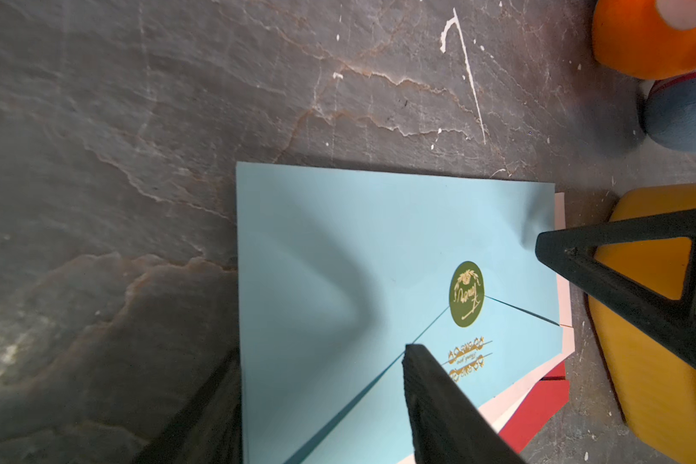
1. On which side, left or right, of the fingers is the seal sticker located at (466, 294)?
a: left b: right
b
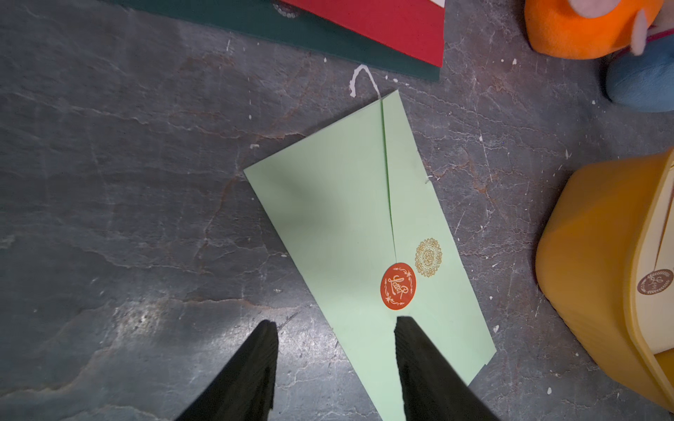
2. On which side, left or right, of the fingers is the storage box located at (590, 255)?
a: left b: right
b
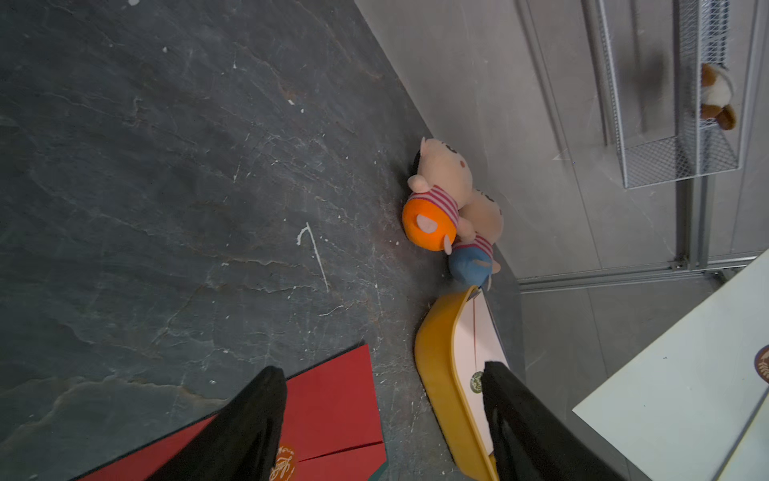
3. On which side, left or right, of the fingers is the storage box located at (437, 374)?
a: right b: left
a
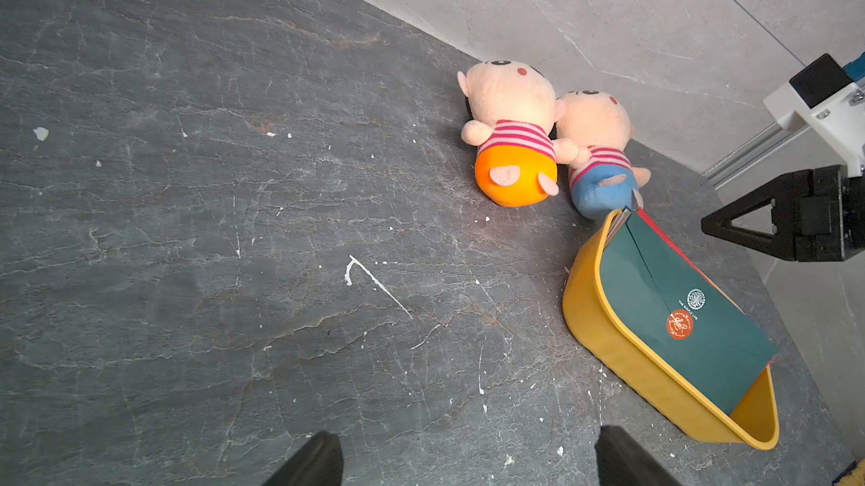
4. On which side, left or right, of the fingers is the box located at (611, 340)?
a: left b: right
b
